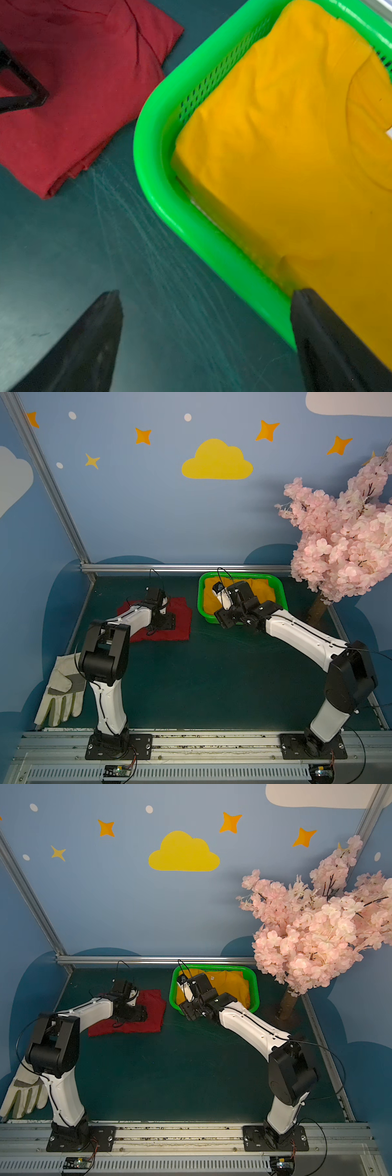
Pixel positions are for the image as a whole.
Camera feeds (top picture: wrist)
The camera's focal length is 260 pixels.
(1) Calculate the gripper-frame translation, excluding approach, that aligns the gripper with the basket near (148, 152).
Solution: Left 39mm, up 13mm.
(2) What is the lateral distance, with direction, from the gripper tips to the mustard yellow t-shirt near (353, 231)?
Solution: Right 140mm.
